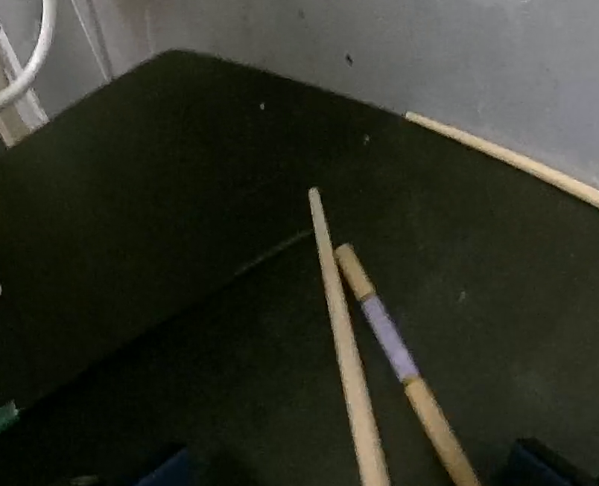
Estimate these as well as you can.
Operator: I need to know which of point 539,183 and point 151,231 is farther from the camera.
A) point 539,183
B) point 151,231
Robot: B
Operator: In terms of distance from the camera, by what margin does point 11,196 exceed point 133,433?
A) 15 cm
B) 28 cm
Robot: A
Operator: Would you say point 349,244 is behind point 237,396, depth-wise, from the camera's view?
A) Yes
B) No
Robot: A
